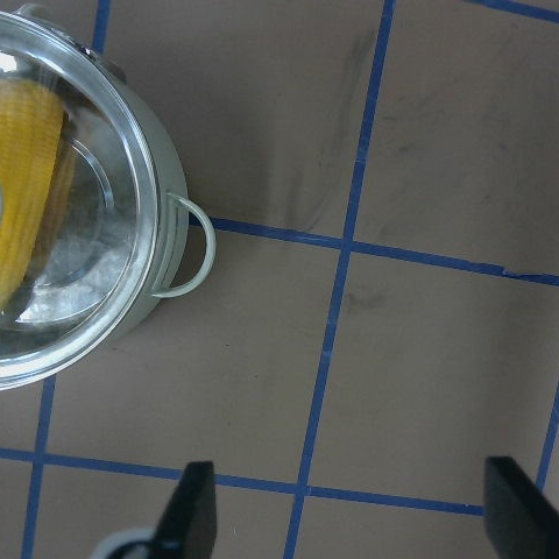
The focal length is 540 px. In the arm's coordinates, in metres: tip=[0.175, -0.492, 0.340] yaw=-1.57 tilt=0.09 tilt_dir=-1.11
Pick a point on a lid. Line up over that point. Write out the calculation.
Lid: at (43, 183)
Spot straight below the gripper: (292, 322)
Gap right in the image ≈ -0.184 m
Gap up in the image ≈ 0.120 m
Image right, in the arm's axes = (cos(yaw), sin(yaw)) = (cos(-1.57), sin(-1.57)) = (0.001, -1.000)
Image up, in the arm's axes = (-sin(yaw), cos(yaw)) = (1.000, 0.001)
Move = gap right * image right + gap up * image up = -0.184 * (0.001, -1.000) + 0.120 * (1.000, 0.001) = (0.120, 0.184) m
Target = tip + move = (0.175, -0.492) + (0.120, 0.184) = (0.295, -0.308) m
Length of the move = sqrt(0.120^2 + 0.184^2) = 0.220 m
Lined up before the move (within 0.02 m)? 0.220 >= 0.02, so no
